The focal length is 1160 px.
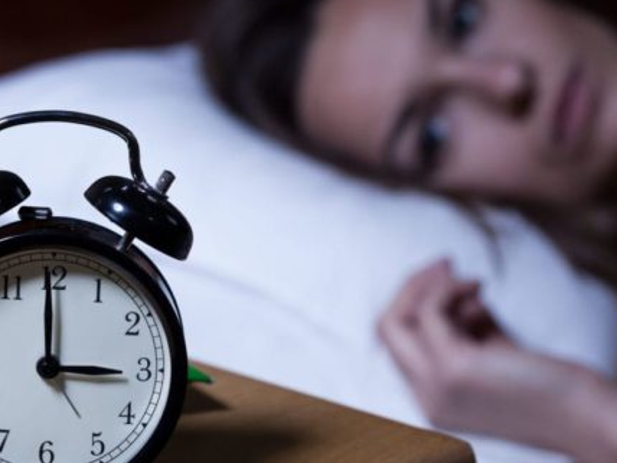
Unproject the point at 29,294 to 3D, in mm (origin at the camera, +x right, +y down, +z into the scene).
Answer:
(-138, 31, 571)

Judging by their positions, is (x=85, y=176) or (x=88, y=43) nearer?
(x=85, y=176)

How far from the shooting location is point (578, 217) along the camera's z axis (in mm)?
1678

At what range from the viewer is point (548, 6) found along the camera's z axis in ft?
5.58

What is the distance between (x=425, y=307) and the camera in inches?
49.8

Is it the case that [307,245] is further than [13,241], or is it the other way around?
[307,245]

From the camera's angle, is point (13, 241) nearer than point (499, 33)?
Yes

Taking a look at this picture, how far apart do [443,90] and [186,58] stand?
0.40m

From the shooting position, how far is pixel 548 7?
1.70 meters

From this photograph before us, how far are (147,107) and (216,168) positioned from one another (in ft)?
0.44

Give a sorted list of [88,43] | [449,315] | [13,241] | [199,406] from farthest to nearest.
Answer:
[88,43], [449,315], [199,406], [13,241]

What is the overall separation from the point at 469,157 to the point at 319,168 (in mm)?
272

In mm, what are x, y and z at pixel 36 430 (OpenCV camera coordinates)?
(-136, 99, 575)

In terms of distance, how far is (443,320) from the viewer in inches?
49.0

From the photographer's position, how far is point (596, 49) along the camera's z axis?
5.63ft

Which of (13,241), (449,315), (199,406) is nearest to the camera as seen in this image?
(13,241)

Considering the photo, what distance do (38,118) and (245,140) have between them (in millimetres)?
874

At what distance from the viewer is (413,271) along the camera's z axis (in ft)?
4.33

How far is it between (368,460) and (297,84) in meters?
1.08

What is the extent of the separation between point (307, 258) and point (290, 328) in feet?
0.27

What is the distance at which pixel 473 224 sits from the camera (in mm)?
1417

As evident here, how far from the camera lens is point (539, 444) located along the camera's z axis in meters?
1.17

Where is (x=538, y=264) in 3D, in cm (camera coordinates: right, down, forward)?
(28, 4, 140)
